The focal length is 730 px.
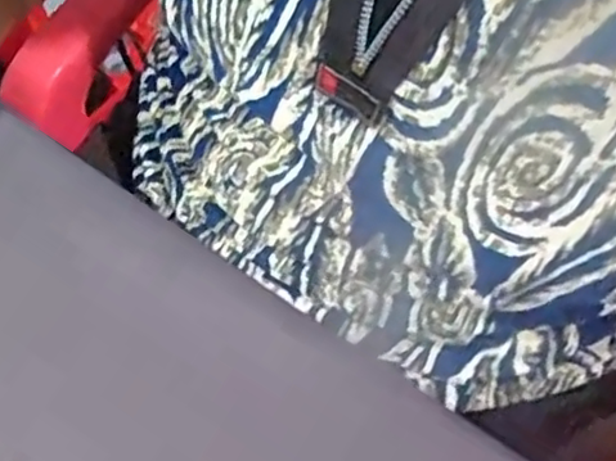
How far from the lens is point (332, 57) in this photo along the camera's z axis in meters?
0.249

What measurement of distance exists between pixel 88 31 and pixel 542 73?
29.1 cm

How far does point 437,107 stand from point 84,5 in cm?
26.7

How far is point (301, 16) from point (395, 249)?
0.311 feet

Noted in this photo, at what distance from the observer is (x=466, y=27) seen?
0.217 metres

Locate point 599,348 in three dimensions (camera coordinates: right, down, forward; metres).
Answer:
(0.134, 0.056, 0.364)

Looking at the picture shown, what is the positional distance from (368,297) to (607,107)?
0.136 meters

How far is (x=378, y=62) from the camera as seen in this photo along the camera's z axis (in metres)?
0.239

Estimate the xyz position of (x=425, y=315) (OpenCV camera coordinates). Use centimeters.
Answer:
(4.9, 3.7, 32.8)

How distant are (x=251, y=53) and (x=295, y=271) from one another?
0.102 m

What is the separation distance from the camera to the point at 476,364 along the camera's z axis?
0.345 meters

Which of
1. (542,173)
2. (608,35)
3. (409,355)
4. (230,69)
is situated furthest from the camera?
(409,355)

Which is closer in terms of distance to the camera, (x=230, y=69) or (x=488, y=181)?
(x=488, y=181)

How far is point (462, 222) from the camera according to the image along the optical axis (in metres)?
0.261

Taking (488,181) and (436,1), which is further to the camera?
(488,181)

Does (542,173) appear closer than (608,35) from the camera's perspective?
No

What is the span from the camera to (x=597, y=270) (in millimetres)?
262

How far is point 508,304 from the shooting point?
0.972 feet

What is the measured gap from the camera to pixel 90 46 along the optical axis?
426mm

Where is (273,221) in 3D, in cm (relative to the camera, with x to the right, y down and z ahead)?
(-1.6, -0.4, 31.4)

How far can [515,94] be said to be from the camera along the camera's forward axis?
222 mm

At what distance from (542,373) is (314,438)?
0.366ft

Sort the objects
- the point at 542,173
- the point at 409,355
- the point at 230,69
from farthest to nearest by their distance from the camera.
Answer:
the point at 409,355, the point at 230,69, the point at 542,173
